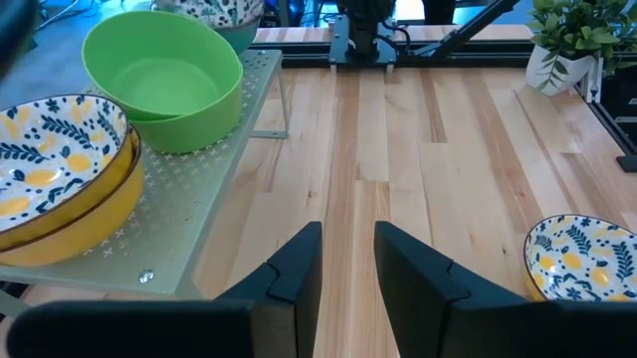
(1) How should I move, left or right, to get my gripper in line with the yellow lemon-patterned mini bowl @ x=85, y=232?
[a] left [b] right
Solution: [a]
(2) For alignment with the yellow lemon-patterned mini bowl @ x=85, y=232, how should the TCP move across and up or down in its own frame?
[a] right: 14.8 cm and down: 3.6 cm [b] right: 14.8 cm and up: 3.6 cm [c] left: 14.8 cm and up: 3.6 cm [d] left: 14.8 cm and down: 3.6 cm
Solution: [d]
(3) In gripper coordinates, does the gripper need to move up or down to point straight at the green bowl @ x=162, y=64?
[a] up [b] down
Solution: [a]
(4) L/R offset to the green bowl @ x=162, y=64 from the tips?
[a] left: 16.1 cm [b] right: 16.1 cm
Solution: [a]
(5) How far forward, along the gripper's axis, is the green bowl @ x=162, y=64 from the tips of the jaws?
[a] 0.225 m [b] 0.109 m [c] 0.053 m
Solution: [a]
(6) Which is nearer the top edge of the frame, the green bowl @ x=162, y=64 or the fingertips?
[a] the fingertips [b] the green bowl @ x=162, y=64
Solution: [b]
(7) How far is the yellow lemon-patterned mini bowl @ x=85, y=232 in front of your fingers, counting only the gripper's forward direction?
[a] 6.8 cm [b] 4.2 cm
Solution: [a]
